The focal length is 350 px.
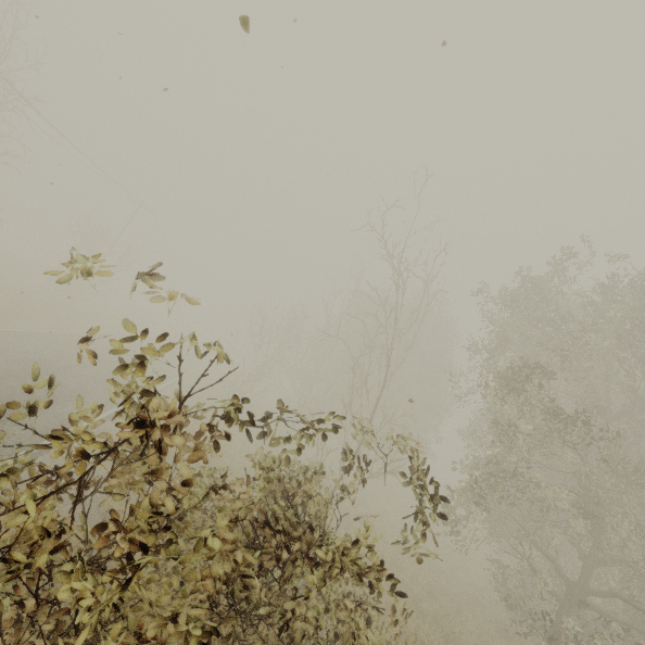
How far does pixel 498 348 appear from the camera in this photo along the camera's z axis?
14.5 metres

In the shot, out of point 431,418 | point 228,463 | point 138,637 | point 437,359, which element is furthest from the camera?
point 437,359

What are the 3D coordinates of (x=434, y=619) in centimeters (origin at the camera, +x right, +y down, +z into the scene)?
(400, 1055, 1244)

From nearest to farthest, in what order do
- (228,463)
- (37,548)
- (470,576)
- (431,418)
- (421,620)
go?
(37,548) < (421,620) < (228,463) < (470,576) < (431,418)

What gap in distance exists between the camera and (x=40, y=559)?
2132 millimetres

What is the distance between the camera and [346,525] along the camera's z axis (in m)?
16.6

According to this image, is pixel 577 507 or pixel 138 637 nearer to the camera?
pixel 138 637

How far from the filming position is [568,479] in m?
14.9

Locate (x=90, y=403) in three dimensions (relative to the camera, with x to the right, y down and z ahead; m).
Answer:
(-9.59, 3.35, 14.59)

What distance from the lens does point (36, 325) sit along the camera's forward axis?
21637mm

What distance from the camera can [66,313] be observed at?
1038 inches

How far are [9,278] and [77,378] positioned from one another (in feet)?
68.1

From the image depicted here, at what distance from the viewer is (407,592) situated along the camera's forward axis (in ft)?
44.4

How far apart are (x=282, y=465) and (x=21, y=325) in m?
23.1

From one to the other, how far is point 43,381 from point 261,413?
29.6 m

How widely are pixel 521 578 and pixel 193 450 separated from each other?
18172mm

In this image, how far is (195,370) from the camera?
113 feet

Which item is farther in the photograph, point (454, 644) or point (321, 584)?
point (454, 644)
